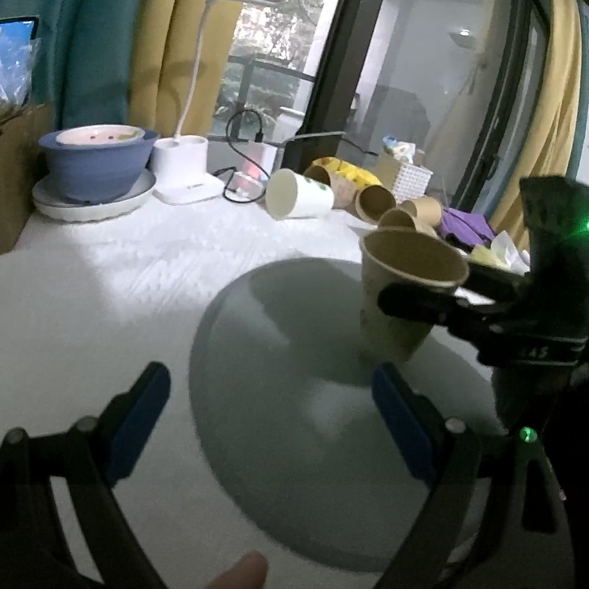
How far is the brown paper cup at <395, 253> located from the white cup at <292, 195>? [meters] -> About 0.197 meters apart.
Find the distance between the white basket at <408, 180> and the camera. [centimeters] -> Somewhere near 50.0 centimeters.
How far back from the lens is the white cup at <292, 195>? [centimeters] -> Its depth is about 35.6 centimeters.
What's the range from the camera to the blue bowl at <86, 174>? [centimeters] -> Close to 24.6 centimeters.
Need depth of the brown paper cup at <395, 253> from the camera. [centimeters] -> I'd say 19.7 centimeters.
